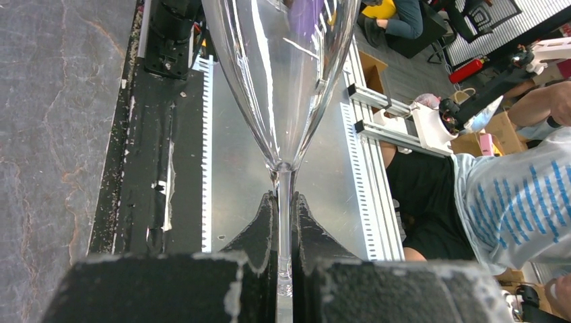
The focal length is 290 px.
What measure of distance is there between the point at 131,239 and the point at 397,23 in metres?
2.892

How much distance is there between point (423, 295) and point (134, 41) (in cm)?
57.4

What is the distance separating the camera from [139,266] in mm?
33

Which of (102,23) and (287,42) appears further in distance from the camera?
(102,23)

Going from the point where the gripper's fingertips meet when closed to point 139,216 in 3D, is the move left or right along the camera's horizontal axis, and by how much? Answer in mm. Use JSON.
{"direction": "left", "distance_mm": 203}

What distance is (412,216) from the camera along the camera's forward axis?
102.3cm

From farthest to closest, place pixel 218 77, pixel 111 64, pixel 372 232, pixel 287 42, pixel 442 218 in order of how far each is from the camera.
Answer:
pixel 442 218 → pixel 372 232 → pixel 218 77 → pixel 111 64 → pixel 287 42

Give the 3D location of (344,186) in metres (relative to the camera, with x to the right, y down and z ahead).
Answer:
(0.120, 0.051, 0.647)

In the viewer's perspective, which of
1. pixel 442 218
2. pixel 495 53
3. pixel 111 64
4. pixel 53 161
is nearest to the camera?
pixel 53 161

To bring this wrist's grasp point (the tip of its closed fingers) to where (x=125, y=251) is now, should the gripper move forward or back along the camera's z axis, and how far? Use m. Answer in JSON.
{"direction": "forward", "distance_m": 0.219}

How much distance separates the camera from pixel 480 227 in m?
0.871

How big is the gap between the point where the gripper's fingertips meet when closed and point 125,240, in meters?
0.317

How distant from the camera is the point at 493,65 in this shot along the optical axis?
3642mm

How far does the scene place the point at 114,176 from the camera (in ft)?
1.295

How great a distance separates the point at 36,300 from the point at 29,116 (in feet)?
0.722

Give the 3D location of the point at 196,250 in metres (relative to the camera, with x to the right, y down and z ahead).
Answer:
(-0.135, 0.126, 0.417)

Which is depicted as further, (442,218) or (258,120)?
(442,218)

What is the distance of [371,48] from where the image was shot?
276.2 centimetres

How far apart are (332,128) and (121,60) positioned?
1.465 feet

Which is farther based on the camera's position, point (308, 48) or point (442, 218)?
point (442, 218)

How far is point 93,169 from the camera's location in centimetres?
38.3

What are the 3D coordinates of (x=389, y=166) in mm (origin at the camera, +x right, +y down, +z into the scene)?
(341, 13, 1002)

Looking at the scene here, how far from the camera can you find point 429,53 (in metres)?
3.668

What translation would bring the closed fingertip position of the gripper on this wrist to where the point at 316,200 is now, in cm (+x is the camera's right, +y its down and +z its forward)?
(5.3, 5.8, 43.4)

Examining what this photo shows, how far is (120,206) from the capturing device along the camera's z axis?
384mm

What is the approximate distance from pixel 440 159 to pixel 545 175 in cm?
28.7

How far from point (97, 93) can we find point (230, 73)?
1.358 feet
